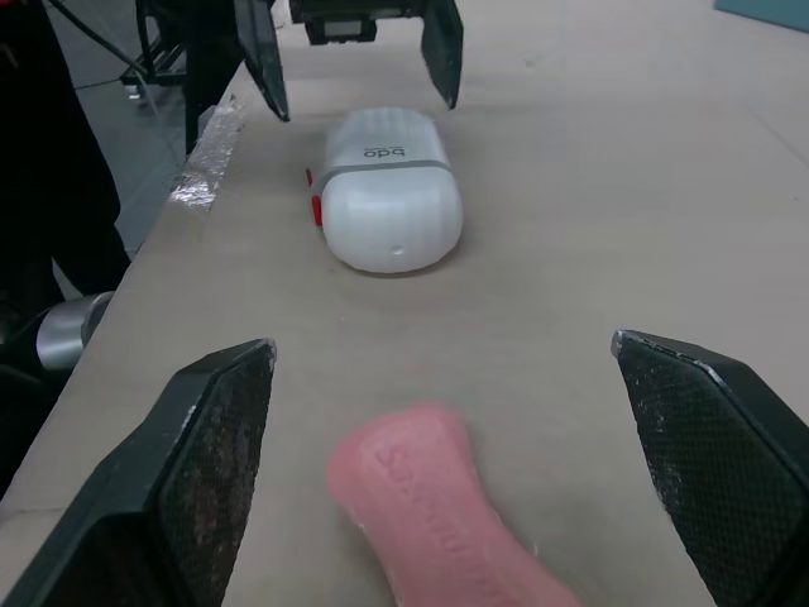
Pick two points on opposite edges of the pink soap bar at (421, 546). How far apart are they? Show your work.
Actual size ≈ 3.3 cm
Opposite edges: (385, 570), (488, 504)
Apparent size = √((488 − 385)² + (570 − 504)²) = 122 px
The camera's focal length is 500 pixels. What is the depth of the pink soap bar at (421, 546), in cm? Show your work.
Depth = focal length × actual size ÷ apparent size = 500 × 3.3 ÷ 122 = 13.5 cm
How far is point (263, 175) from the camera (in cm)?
29.9
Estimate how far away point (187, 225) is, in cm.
26.7
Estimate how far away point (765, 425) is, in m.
0.062
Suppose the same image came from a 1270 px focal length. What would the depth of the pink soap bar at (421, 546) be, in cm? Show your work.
Depth = focal length × actual size ÷ apparent size = 1270 × 3.3 ÷ 122 = 34.4 cm
